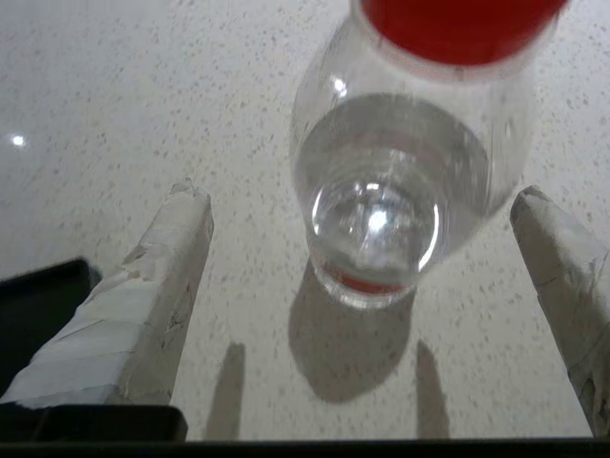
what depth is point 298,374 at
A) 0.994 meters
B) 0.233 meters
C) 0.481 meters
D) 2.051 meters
B
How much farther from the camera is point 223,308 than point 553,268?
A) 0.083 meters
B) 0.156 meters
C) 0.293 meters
B
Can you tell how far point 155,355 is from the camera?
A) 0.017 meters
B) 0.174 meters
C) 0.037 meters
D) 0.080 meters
D
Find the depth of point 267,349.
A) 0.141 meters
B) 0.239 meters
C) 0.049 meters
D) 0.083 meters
B
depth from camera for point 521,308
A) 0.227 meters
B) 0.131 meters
A
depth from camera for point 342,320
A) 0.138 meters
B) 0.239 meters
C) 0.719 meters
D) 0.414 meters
B
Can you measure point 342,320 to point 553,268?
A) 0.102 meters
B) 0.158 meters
B
